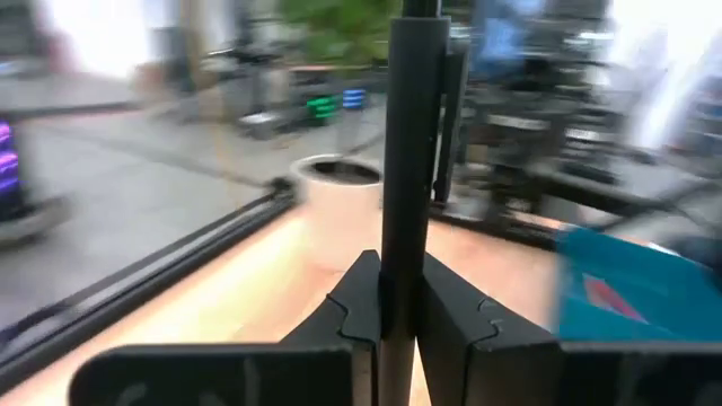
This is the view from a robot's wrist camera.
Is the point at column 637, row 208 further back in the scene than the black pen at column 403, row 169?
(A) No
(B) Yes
(B)
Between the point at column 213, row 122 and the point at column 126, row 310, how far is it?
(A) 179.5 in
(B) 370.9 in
(A)
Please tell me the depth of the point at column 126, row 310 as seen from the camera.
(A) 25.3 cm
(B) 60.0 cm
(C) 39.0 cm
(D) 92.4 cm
(C)
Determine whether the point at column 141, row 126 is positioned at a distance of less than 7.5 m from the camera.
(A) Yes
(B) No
(A)
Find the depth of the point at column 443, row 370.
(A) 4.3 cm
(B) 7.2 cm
(B)
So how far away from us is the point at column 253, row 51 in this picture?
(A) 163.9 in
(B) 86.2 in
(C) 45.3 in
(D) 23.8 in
(A)
